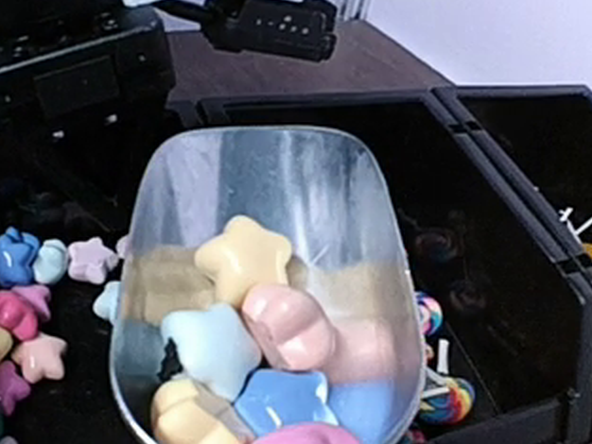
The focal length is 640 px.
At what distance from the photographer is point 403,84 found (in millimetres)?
646

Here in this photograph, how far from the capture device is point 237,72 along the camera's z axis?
579 mm

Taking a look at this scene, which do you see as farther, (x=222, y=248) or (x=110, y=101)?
(x=110, y=101)

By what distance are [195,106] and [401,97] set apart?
0.331 feet

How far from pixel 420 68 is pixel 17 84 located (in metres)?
0.56

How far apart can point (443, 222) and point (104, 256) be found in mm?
158

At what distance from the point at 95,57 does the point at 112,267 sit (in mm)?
113

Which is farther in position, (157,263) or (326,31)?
(326,31)

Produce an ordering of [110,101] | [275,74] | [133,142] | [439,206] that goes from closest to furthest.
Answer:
[110,101] → [133,142] → [439,206] → [275,74]

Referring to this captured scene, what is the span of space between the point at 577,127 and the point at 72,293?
0.30 m

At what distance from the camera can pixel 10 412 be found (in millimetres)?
219

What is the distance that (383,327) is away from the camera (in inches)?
4.90

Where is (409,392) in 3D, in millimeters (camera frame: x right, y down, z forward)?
(20, 30, 110)

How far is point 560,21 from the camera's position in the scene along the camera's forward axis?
572mm

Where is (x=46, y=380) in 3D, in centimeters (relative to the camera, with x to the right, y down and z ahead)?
(-9.9, 6.5, 24.0)

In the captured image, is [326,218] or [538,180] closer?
[326,218]

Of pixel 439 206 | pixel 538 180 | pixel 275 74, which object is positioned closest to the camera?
pixel 439 206

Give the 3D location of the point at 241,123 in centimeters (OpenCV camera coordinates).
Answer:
(-2.3, -4.2, 27.2)

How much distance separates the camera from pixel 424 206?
0.32 m

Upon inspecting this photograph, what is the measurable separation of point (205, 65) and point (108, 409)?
401 mm

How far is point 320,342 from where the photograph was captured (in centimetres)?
12.4

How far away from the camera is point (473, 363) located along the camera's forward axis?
289 mm

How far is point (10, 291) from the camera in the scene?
0.23m
